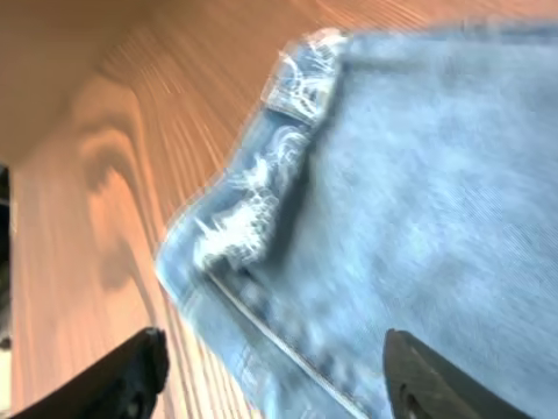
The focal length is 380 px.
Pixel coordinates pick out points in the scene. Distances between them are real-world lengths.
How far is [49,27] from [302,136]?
433 mm

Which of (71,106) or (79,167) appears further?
(71,106)

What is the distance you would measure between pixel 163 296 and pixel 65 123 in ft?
1.08

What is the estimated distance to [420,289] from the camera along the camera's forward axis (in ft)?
0.48

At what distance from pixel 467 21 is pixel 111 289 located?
30.9cm

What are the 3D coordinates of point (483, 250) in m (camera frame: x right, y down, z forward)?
(0.074, 0.015, 0.137)

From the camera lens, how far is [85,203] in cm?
37.4

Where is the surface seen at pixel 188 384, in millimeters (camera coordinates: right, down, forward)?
(-54, 105, 226)

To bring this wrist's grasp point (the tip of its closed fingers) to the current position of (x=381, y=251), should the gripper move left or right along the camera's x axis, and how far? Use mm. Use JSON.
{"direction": "right", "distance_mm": 44}

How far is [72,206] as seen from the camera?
38.7 centimetres

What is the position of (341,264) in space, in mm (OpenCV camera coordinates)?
(27, 24, 167)

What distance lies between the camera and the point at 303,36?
0.28m

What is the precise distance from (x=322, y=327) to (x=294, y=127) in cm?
9.3

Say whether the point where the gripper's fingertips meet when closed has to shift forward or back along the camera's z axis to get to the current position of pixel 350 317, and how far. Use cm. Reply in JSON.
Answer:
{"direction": "forward", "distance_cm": 6.6}

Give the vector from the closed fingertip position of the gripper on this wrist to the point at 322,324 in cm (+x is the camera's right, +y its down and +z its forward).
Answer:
(2.0, 1.6, 7.3)

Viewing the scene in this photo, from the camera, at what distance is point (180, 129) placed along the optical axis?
1.072 feet

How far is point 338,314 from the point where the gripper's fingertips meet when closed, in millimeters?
75

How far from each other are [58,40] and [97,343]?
0.38 m

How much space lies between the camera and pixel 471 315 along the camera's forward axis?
134 millimetres

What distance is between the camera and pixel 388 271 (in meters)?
0.15

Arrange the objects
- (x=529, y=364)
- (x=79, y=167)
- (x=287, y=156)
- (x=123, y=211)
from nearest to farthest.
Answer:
(x=529, y=364), (x=287, y=156), (x=123, y=211), (x=79, y=167)

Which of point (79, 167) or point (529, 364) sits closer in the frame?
point (529, 364)

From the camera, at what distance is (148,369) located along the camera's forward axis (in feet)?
0.28

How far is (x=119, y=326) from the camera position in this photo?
0.28 m

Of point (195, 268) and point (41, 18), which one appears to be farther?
point (41, 18)

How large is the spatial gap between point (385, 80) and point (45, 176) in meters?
0.44

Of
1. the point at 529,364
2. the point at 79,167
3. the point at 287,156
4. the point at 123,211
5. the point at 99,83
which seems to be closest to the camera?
the point at 529,364
